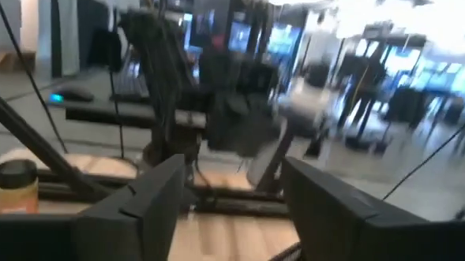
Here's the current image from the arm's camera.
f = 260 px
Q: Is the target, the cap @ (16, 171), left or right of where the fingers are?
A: left
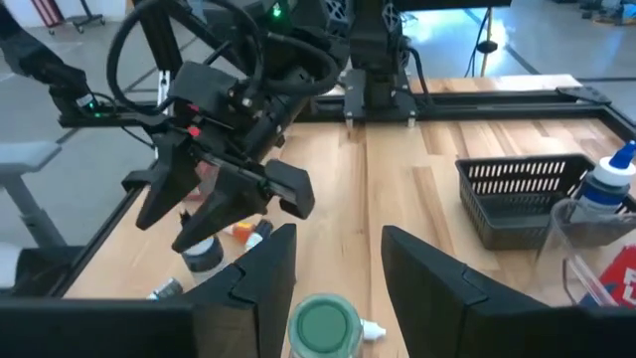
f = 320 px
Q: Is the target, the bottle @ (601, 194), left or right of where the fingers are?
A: right
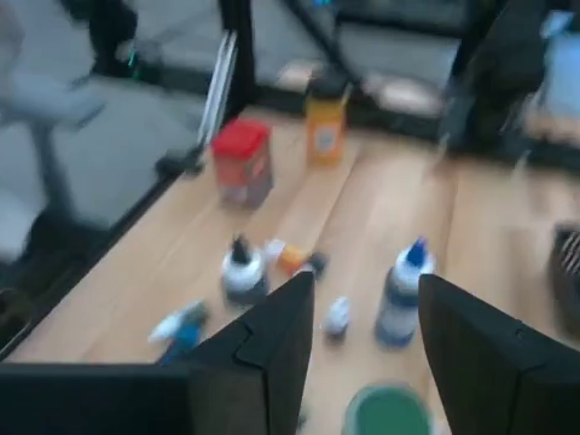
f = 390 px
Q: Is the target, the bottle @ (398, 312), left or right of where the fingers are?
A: right
